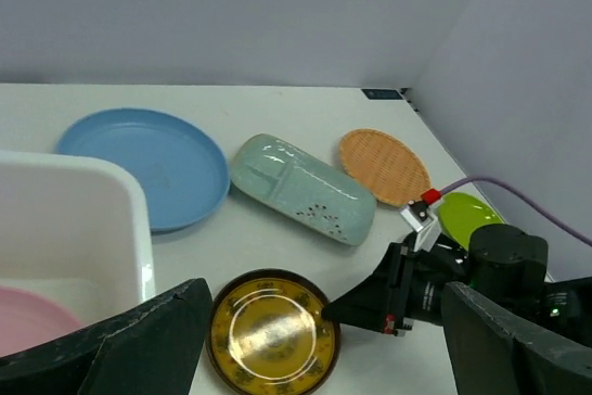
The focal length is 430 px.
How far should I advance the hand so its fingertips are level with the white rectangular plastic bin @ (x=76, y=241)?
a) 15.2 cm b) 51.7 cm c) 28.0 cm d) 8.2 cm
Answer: a
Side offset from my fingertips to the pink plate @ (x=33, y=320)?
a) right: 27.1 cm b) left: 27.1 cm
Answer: b
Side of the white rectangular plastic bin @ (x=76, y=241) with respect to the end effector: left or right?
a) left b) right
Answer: a
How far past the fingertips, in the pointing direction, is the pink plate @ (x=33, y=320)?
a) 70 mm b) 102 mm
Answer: b
